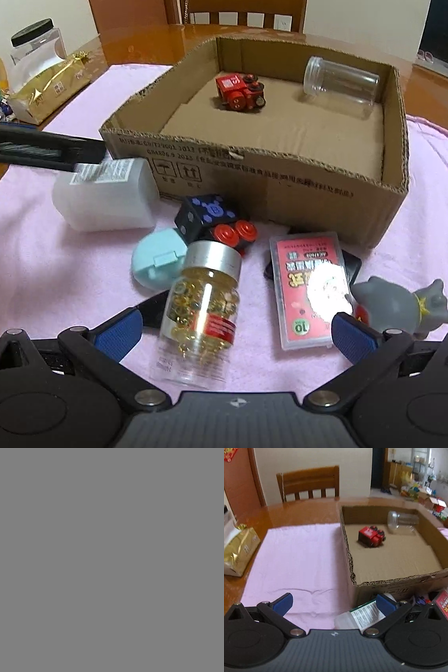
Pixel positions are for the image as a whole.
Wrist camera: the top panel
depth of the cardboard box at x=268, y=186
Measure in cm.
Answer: 21.5cm
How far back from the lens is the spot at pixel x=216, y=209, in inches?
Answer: 8.8in
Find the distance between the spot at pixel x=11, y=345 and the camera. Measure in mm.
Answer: 69mm
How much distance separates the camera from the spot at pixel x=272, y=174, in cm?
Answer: 20.3cm
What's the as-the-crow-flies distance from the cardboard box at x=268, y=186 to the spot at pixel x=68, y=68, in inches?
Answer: 17.2in
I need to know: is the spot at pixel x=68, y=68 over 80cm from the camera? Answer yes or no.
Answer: No
